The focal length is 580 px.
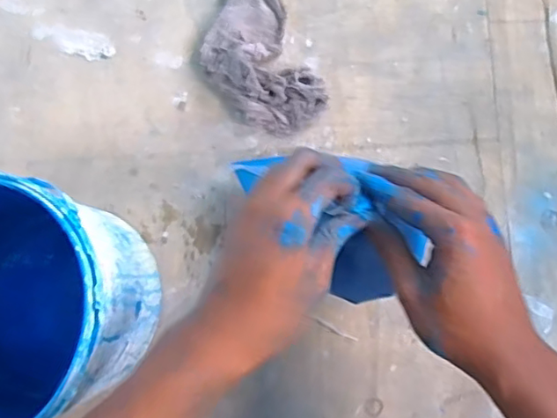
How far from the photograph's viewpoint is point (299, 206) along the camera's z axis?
36.1 cm

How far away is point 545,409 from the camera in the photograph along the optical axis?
13.32 inches

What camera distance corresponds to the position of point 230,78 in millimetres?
557

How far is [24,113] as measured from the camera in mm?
574

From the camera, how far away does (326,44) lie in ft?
1.877

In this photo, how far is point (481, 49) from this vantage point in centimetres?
56.7

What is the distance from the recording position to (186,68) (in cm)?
57.8

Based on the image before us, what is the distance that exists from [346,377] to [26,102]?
409 mm

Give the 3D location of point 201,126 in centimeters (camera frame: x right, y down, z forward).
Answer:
(-7.9, -8.6, 58.0)

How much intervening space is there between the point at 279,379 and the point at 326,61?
1.005 ft

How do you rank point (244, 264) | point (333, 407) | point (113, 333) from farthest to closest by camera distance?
point (333, 407) → point (113, 333) → point (244, 264)

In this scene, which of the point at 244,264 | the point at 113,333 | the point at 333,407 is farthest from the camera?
the point at 333,407

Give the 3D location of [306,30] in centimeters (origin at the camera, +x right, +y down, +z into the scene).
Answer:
(2.9, -18.5, 57.4)

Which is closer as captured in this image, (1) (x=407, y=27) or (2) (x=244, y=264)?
(2) (x=244, y=264)

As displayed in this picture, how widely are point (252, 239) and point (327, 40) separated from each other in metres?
0.293

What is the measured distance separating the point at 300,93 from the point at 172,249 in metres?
0.195

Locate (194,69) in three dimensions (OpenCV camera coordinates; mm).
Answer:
(-85, -144, 571)

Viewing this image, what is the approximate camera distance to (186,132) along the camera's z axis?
582mm

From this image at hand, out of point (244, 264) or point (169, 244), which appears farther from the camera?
point (169, 244)

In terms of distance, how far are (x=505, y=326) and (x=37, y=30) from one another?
0.520 metres

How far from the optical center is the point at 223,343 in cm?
34.7

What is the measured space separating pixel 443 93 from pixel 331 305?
0.235 metres
